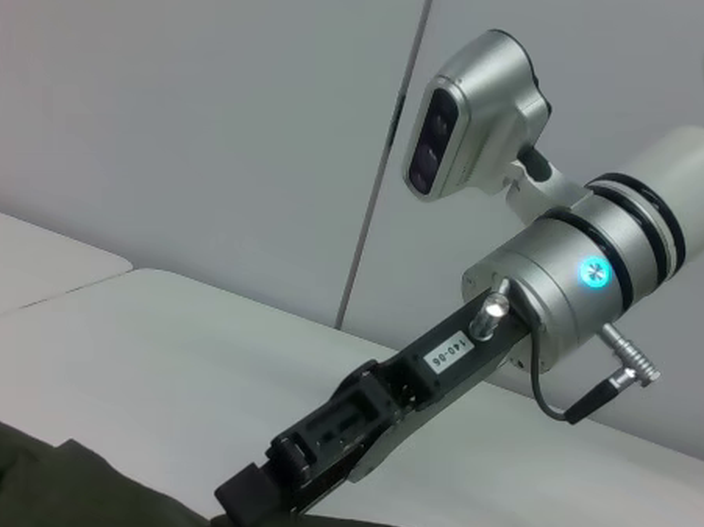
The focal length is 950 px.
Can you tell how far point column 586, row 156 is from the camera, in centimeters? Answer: About 73.8 centimeters
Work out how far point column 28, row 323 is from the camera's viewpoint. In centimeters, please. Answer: About 63.4 centimeters
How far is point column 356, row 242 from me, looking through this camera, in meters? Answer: About 0.797 meters
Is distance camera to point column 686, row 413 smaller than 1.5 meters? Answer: Yes
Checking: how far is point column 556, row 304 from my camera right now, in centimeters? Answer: About 43.1 centimeters
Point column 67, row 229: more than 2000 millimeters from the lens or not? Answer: No
